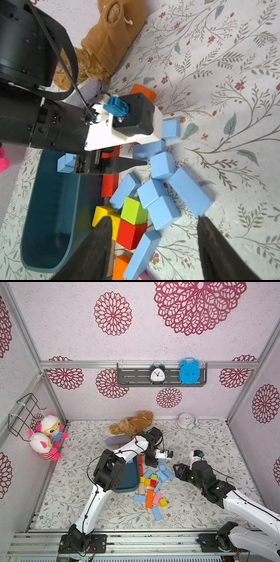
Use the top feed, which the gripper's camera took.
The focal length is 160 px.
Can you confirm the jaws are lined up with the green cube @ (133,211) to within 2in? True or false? False.
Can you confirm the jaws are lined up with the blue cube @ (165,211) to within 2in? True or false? False.
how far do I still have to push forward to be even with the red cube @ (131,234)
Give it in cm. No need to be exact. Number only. 8
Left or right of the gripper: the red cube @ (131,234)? left
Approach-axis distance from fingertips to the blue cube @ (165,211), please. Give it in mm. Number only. 82
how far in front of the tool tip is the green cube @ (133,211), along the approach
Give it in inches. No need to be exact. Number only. 4
